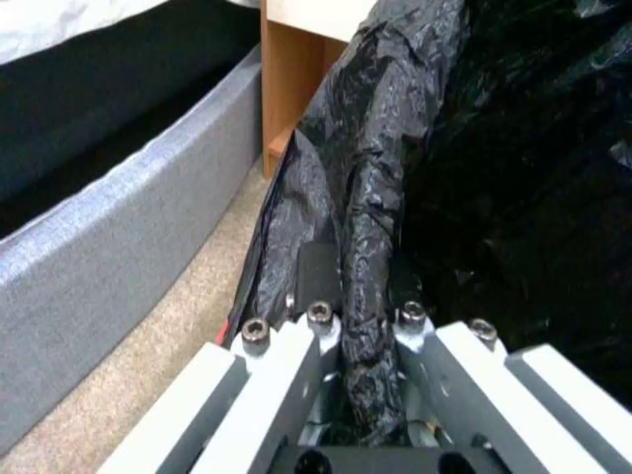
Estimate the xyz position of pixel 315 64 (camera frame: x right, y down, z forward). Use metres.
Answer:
(-0.003, -0.315, 0.790)

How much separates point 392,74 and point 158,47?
465 mm

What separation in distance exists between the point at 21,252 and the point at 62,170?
82 mm

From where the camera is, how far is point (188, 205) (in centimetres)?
54.2

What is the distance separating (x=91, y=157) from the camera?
40.8 cm

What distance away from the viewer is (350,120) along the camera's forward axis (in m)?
0.124

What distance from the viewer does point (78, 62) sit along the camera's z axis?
0.366 metres

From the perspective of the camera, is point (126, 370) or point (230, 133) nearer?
point (126, 370)

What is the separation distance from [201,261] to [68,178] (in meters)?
0.236

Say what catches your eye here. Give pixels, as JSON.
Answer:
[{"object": "crinkled black bag", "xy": [395, 132]}]

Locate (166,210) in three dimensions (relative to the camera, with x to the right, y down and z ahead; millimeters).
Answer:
(-230, -30, 496)

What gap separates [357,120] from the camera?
0.120 metres

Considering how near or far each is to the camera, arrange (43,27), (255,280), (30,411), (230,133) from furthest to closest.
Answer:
1. (230,133)
2. (30,411)
3. (43,27)
4. (255,280)

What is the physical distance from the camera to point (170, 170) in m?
0.483

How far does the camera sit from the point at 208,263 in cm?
58.5

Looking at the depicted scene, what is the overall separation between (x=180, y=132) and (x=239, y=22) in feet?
0.773

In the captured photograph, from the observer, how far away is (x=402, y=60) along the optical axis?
111mm

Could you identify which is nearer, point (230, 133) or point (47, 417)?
point (47, 417)
